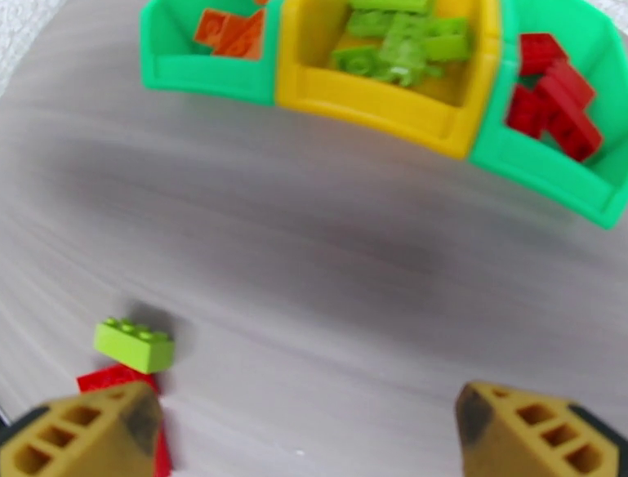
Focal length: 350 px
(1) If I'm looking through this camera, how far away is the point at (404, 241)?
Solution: about 202 mm
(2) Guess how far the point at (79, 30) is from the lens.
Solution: about 319 mm
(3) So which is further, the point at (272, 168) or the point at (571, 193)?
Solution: the point at (272, 168)
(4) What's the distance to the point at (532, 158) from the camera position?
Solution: about 159 mm
